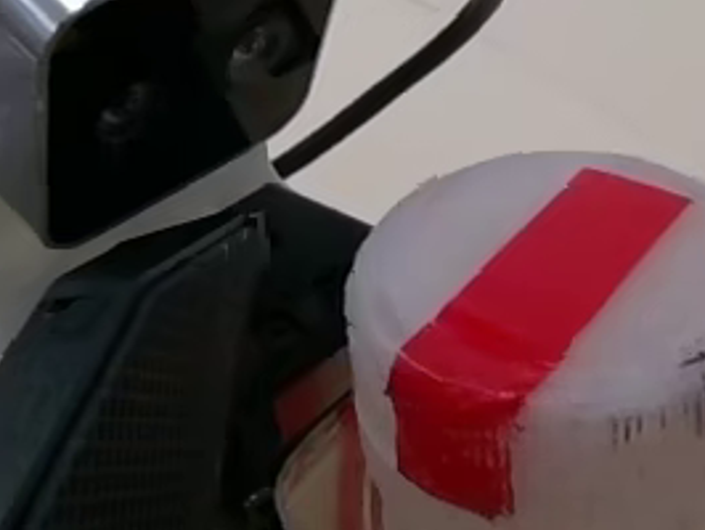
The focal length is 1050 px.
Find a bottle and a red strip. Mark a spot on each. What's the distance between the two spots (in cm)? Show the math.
Bottle: pixel (565, 480), depth ≈ 8.2 cm
Red strip: pixel (465, 374), depth ≈ 8.3 cm
Difference across the image ≈ 1.1 cm
Depth difference = 8.3 - 8.2 = 0.1 cm
Straight-line distance = √(difference across the image² + depth difference²) = √(1.1² + 0.1²) = 1.1 cm
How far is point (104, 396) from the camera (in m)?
0.067
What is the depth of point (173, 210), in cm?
13.7
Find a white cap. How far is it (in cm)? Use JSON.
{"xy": [565, 314], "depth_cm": 8.7}
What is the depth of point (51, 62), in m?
0.099
